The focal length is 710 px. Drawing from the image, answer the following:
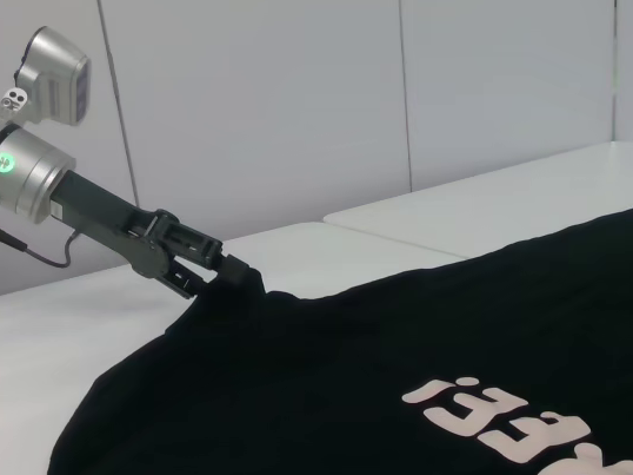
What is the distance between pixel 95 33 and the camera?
31.21 inches

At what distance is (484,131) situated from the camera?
108.2 cm

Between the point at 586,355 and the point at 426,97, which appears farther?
the point at 426,97

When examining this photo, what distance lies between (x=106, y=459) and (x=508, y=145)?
87.2 cm

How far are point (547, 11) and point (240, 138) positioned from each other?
0.519 m

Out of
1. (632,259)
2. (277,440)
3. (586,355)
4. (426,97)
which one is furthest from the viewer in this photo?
(426,97)

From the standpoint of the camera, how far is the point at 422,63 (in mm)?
1011

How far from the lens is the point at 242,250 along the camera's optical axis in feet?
2.603

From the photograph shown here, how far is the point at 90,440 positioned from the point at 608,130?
102.4cm

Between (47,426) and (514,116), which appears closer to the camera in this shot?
(47,426)

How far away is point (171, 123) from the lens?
85.1 centimetres

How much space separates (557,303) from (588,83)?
0.712 m

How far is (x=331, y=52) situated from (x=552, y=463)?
701mm

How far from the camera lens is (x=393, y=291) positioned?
58.8 centimetres

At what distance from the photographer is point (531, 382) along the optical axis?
1.386ft

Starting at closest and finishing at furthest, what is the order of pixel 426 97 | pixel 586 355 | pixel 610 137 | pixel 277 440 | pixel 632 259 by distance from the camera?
pixel 277 440 → pixel 586 355 → pixel 632 259 → pixel 426 97 → pixel 610 137

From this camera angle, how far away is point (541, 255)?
2.144ft

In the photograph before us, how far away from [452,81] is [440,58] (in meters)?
0.039

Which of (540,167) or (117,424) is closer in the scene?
(117,424)

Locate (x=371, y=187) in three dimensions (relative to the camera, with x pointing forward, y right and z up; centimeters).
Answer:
(101.3, 7.8, 7.0)

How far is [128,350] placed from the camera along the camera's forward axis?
541 mm

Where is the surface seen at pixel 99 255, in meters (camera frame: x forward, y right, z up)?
(0.837, -0.255, -0.021)

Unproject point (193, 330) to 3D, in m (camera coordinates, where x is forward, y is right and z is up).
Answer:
(0.527, -0.091, -0.069)
